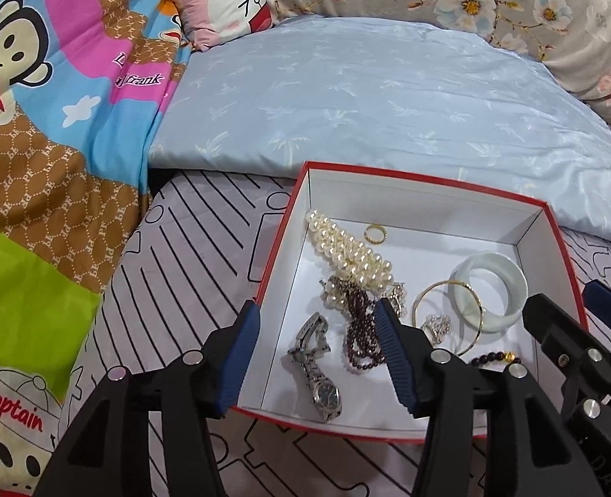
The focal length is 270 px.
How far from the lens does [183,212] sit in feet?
0.89

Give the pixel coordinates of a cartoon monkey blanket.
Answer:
(27, 78)

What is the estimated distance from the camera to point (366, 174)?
0.684ft

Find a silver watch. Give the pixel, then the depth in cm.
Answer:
(315, 366), 17.7 cm

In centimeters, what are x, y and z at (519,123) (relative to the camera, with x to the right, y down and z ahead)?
(35.8, -20.3, 31.6)

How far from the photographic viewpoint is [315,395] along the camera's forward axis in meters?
0.16

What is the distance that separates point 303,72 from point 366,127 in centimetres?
20.0

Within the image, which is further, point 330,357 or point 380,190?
point 380,190

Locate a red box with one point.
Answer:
(422, 178)

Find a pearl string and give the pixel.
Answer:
(351,251)

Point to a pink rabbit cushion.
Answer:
[222, 2]

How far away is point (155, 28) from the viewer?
407mm

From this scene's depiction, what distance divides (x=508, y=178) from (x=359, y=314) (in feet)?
0.73

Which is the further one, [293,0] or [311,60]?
[293,0]

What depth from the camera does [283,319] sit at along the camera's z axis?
7.97 inches

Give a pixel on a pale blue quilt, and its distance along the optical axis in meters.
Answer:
[382, 91], 0.347 meters

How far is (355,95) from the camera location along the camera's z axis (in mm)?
336

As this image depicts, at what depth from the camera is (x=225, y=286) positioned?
21.9 cm

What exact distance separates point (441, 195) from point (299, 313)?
0.493 ft

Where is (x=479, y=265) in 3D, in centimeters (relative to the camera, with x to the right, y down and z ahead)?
(15.6, 1.7, 21.0)

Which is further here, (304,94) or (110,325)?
(304,94)

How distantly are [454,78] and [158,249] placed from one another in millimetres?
580

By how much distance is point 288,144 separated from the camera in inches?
10.64
